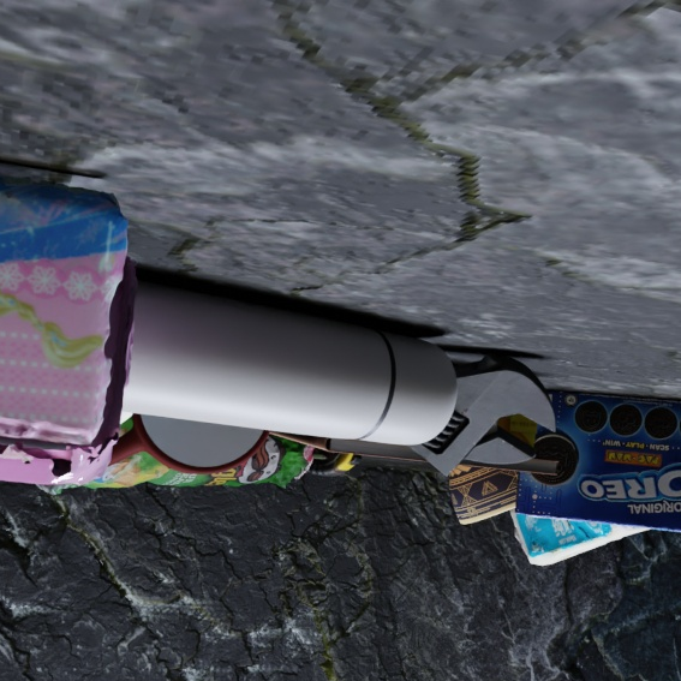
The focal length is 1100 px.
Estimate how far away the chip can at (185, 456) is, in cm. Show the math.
Edge pixels: (112, 454), (314, 451)
Actual size parallel to the image plane ~ 15.2 cm
Apparent size = sqrt((314 - 112)**2 + (454 - 451)**2) = 202 px
Depth = focal length * actual size / apparent size = 1100 * 15.2 / 202 = 82.8 cm
